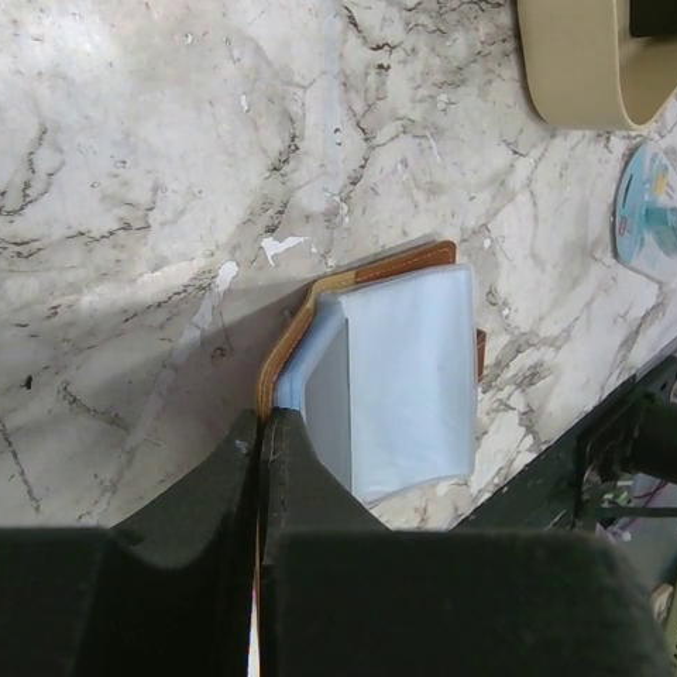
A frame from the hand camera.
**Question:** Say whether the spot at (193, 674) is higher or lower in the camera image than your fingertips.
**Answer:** In the camera image, the spot at (193, 674) appears lower than the fingertips.

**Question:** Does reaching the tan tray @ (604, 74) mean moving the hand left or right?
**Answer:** With the gripper as reference, the tan tray @ (604, 74) sits to the right.

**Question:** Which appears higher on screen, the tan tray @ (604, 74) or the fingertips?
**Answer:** The tan tray @ (604, 74) is higher in the image.

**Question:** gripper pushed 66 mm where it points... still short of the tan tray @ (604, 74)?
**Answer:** Yes

